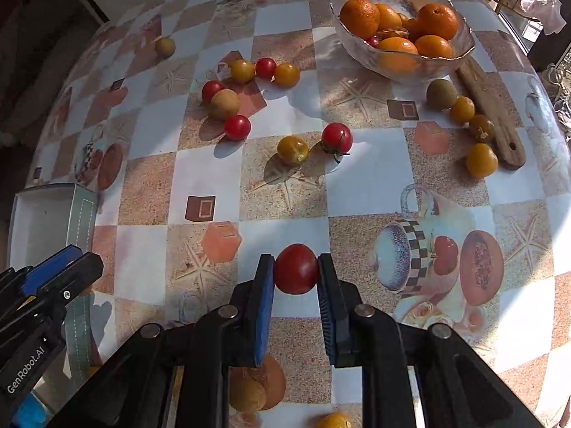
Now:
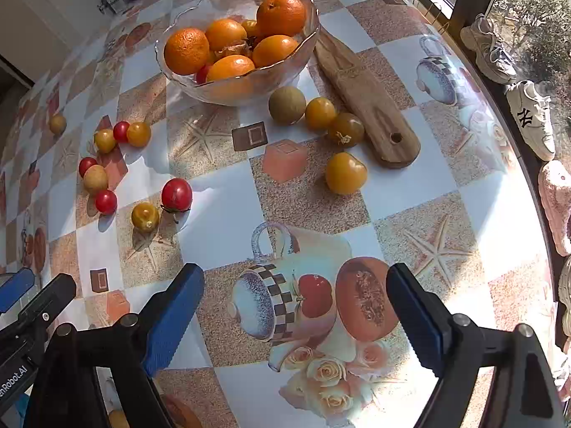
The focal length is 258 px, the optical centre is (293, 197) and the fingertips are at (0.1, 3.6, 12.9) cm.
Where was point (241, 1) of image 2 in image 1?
out of view
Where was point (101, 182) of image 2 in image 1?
[235, 106]
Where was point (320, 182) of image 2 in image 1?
[459, 163]
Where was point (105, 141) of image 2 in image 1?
[244, 70]
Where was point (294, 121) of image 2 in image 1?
[444, 109]
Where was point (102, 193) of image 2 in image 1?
[235, 118]
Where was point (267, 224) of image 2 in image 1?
[416, 186]
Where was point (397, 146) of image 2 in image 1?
[513, 152]
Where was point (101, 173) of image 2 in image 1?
[236, 99]
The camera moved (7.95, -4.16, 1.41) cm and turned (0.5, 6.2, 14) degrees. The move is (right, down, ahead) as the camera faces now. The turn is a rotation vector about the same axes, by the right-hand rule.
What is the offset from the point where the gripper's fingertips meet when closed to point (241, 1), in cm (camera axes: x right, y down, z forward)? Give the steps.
In image 1: out of view, so can't triangulate
Depth: about 18.2 cm
Right of the camera: about -4.8 cm
Down from the camera: about -18.0 cm
From the fingertips = (right, down, depth) - fingertips = (-4.8, -18.0, 18.2) - (0.1, 3.6, 12.9) = (-4.9, -21.6, 5.3) cm
Between the fingers? no
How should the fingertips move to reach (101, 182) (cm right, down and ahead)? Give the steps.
In image 1: (235, 106)
Lens distortion: too large to triangulate
Depth: about 17.2 cm
Right of the camera: about -16.2 cm
Down from the camera: about -1.3 cm
From the fingertips = (right, down, depth) - fingertips = (-16.2, -1.3, 17.2) - (0.1, 3.6, 12.9) = (-16.3, -4.9, 4.3) cm
Between the fingers? no
